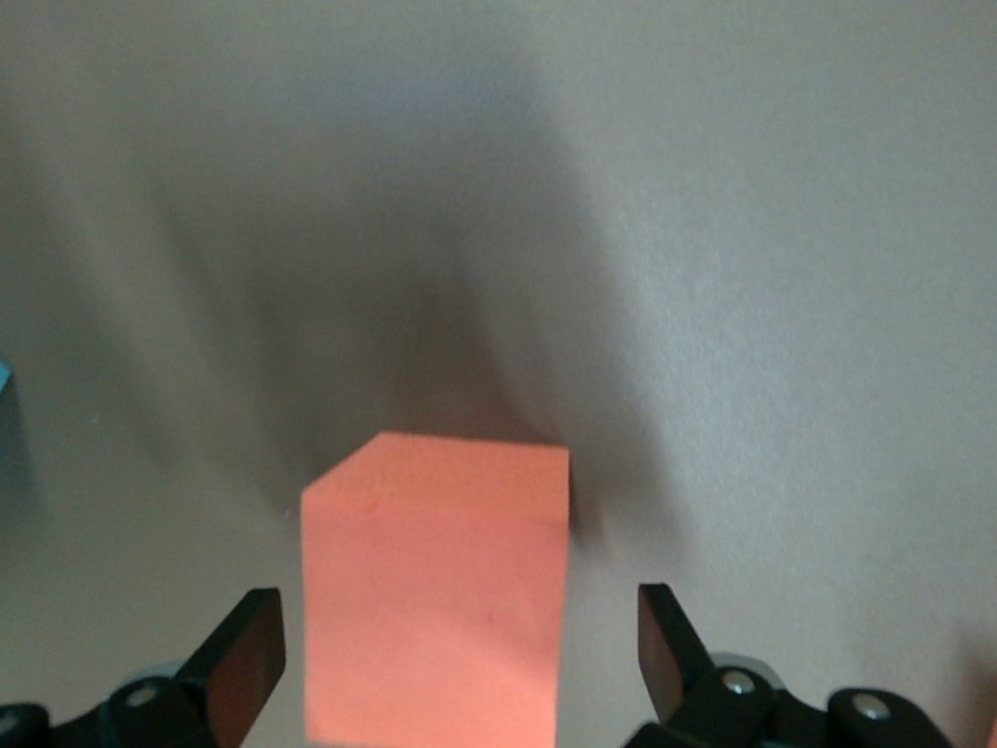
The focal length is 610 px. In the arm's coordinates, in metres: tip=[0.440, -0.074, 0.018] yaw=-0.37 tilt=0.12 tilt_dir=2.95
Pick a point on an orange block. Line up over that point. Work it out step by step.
Orange block: at (433, 585)
Spot straight below the gripper: (462, 596)
Offset right in the image ≈ 0.001 m
Offset up in the image ≈ 0.021 m
Image right, in the arm's axes = (cos(yaw), sin(yaw)) = (cos(-0.37), sin(-0.37)) = (0.932, -0.362)
Image up, in the arm's axes = (-sin(yaw), cos(yaw)) = (0.362, 0.932)
Move = offset right × image right + offset up × image up = 0.001 × (0.932, -0.362) + 0.021 × (0.362, 0.932) = (0.009, 0.019) m
New position = tip + move = (0.440, -0.074) + (0.009, 0.019) = (0.449, -0.055) m
Length of the move = √(0.009² + 0.019²) = 0.021 m
Lined up to begin with (within 0.02 m)? 0.021 ≥ 0.02, so no
